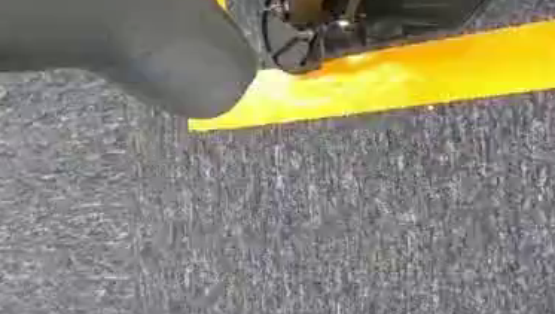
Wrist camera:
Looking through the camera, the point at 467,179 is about 60.3 centimeters away.
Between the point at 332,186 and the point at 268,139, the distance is 9.1 centimeters.
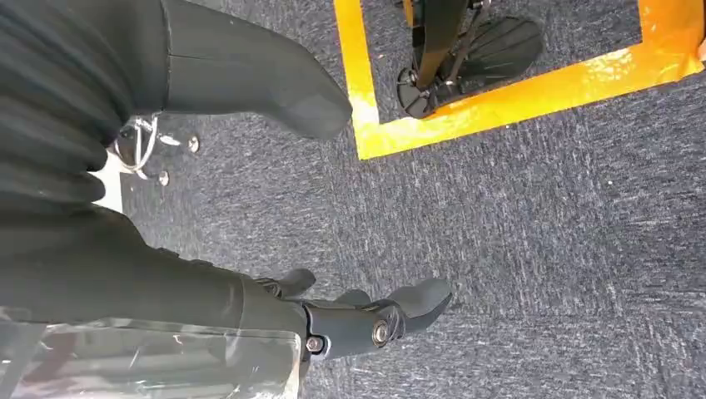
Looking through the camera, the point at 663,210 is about 45.8 centimeters away.
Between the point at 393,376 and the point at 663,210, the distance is 51.6 centimeters.
